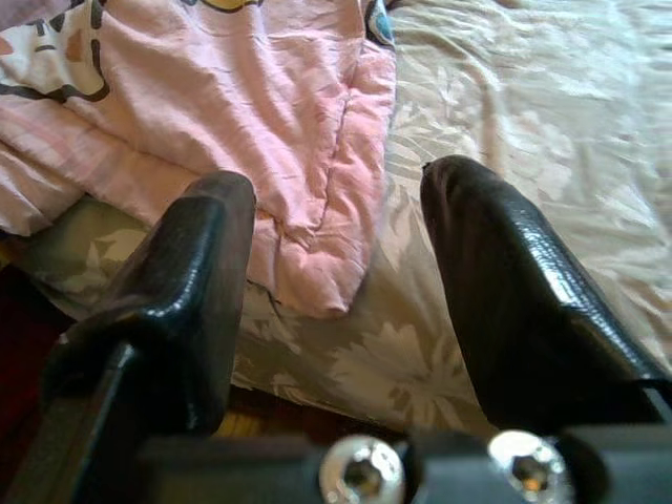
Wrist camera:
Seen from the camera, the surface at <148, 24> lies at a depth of 34.0 cm.
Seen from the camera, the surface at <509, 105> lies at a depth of 40.8 cm.
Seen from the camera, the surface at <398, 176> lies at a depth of 35.0 cm.
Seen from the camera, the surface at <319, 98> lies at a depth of 36.4 cm.
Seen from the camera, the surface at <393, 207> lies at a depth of 33.4 cm.
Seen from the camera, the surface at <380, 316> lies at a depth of 32.1 cm.
